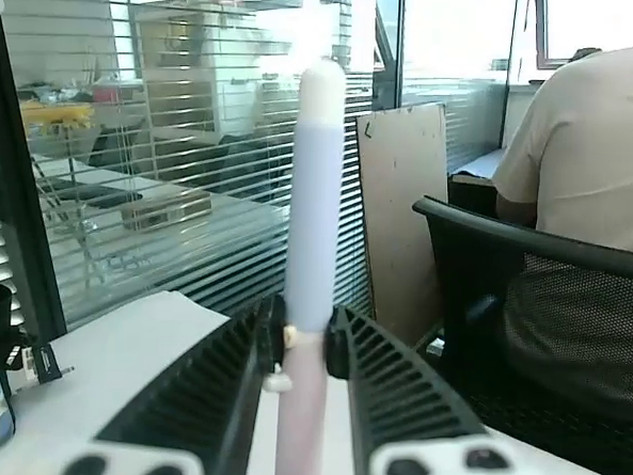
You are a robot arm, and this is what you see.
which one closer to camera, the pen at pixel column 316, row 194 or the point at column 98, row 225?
The pen at pixel column 316, row 194

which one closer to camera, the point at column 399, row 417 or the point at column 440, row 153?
The point at column 399, row 417

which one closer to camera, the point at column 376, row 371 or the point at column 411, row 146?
The point at column 376, row 371

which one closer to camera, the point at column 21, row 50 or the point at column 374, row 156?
The point at column 21, row 50

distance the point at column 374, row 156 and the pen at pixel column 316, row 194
118.1 centimeters

